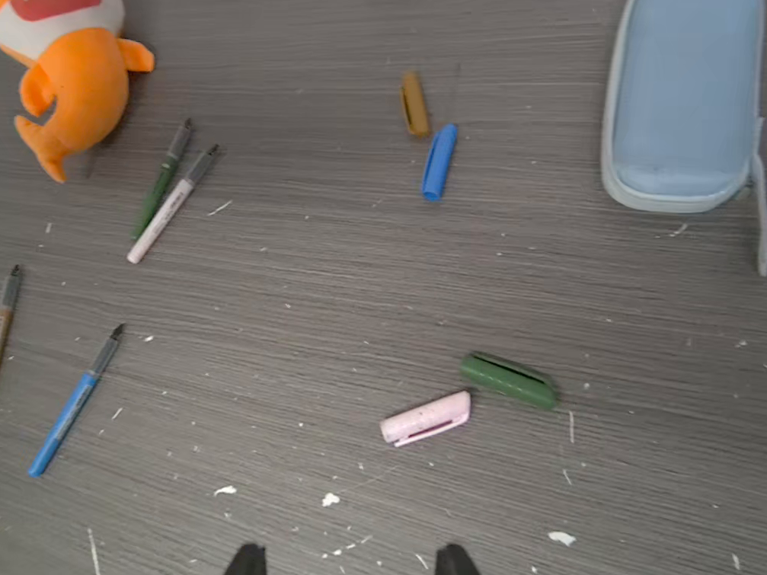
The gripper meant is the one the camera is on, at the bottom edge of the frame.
Question: Lateral shift needed to align the end effector with the blue pen near (78, 402)?
Answer: left: 21 centimetres

Question: how much do we shift the wrist sideways to center the fingers on the dark green cap near (509, 381)
Answer: right: 10 centimetres

Question: Which side of the fingers is the white-pink pen near (173, 204) on, and how far over?
Answer: left: 15 centimetres

Question: gripper pushed 20 centimetres where it points... still short of the blue pen near (78, 402)? (yes/no)
Answer: yes

Question: Left/right offset of the pink cap near (426, 417) with respect to the end effector?
Answer: right: 5 centimetres

